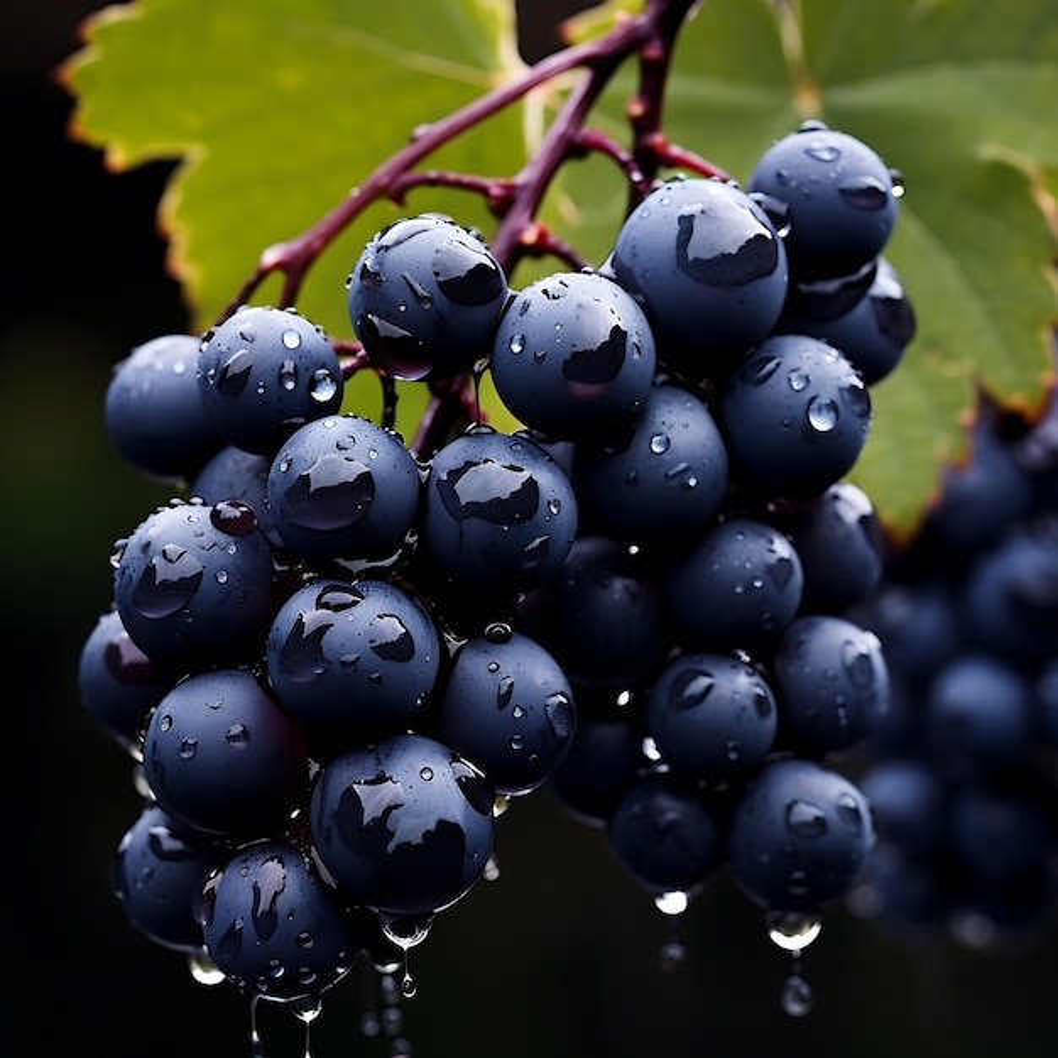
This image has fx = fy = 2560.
**Camera distance of the bunch of grapes near [512, 575]?**
It's 24.2 cm away.

**How far is point [134, 869] from me, looking through this camera?**
I'd estimate 25.7 cm.

**Quick one: depth of the dark purple grape near [702, 271]?**
Maybe 25.2 cm.

**Depth reading at point [636, 396]?**
24.8 cm, roughly.

**Range to point [185, 392]?**
The depth is 27.1 cm.

**Quick one: depth of point [563, 305]?**
About 24.4 cm.

